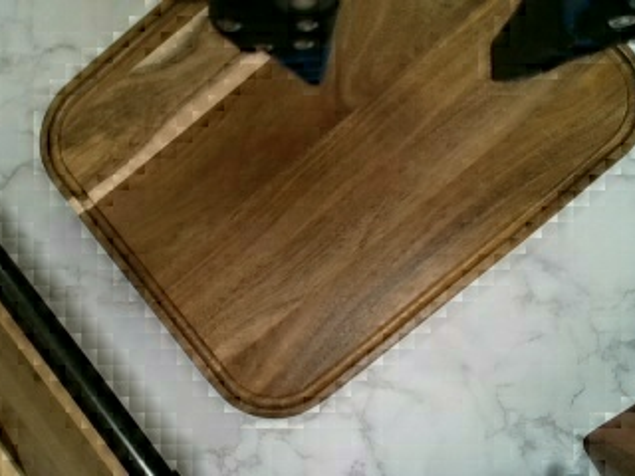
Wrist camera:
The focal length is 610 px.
Operator: distance from camera to pixel (34, 20) in mm?
Robot: 486 millimeters
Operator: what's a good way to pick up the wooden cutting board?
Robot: grip it firmly by an edge and lift slowly, since it's flat and wide and could tip or slip.
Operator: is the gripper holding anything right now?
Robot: no, there's nothing between its fingers.
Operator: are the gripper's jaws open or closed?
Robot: open, with a wide gap
Operator: For this image, determine the depth of the brown board near (336, 217). Report lengths in mm.
Robot: 452 millimeters
Operator: what depth is pixel (481, 82) at
Report lengths in mm.
Robot: 455 millimeters
